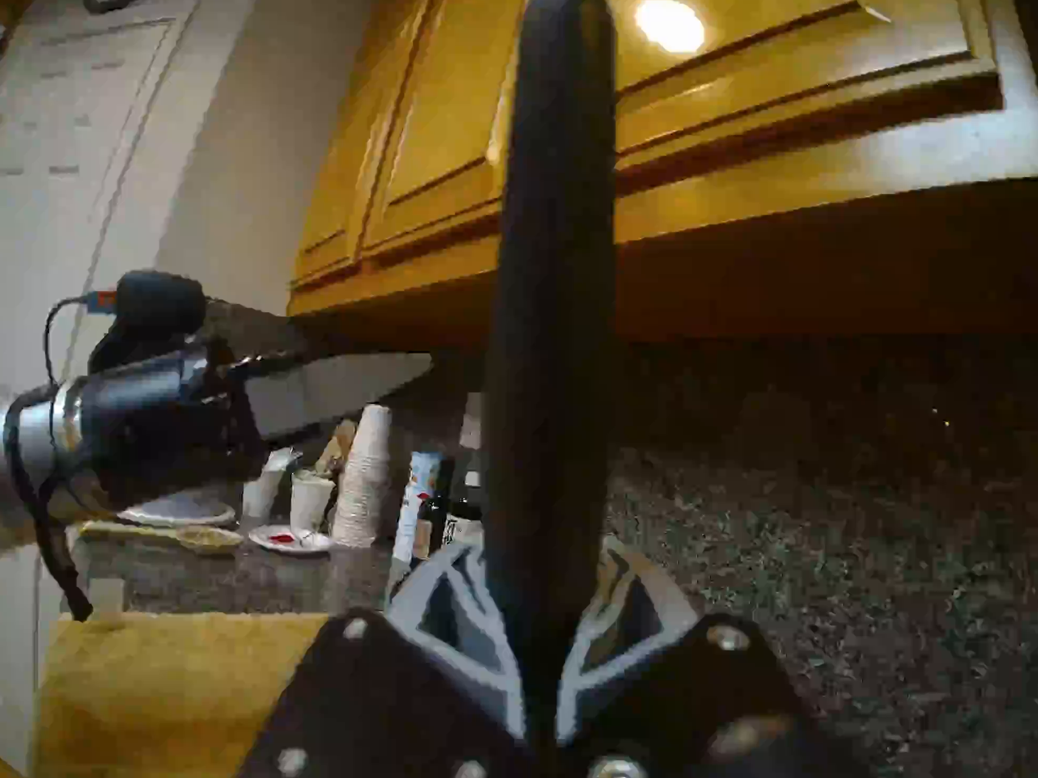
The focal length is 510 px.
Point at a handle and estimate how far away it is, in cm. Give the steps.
Position in the image: (545, 412)
Opposite edges: (488, 354), (607, 360)
Span in the image = sqrt((607 - 488)^2 + (360 - 354)^2) = 119 px
Physical span ≈ 1.9 cm
Depth = focal length * physical span / span in the image = 510 * 1.9 / 119 = 8.1 cm
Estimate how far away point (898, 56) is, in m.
0.254
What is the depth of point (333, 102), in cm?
124.1
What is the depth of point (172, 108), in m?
1.061
